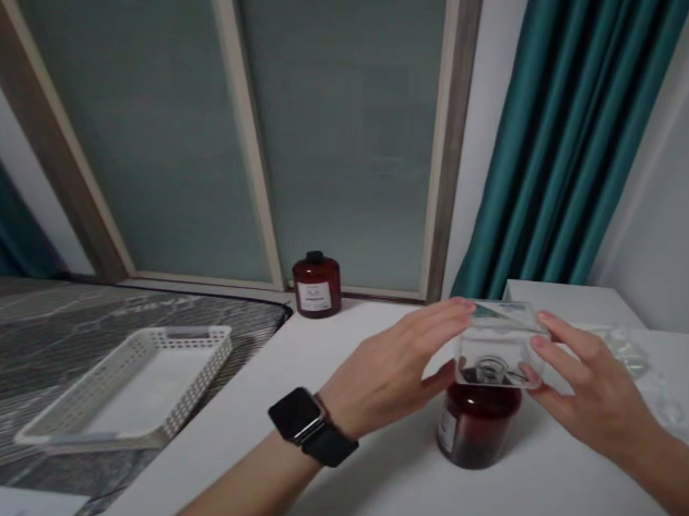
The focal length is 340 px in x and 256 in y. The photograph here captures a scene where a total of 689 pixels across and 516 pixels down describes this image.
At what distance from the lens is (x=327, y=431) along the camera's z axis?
272mm

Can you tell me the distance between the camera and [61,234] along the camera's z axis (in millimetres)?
2343

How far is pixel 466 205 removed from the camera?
4.131 feet

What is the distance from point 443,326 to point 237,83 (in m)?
1.523

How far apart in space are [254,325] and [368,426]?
2.302 feet

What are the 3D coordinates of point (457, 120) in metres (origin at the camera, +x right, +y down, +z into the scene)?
(0.381, -0.629, 1.083)

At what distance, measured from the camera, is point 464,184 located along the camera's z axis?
1.210 m

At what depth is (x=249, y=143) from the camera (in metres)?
1.553

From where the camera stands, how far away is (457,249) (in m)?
1.403

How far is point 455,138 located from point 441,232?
494 mm

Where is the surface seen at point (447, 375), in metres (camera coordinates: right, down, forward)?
(0.090, 0.137, 0.297)

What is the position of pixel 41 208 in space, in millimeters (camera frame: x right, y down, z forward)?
(-1461, -352, 2210)

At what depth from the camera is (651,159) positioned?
2.933 ft

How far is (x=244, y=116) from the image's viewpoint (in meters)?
1.445

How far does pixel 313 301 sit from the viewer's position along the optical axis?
0.611 meters

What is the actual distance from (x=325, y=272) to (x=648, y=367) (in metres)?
0.533

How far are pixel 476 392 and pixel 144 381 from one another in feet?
2.293

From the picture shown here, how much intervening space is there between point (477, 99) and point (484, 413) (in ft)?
3.857
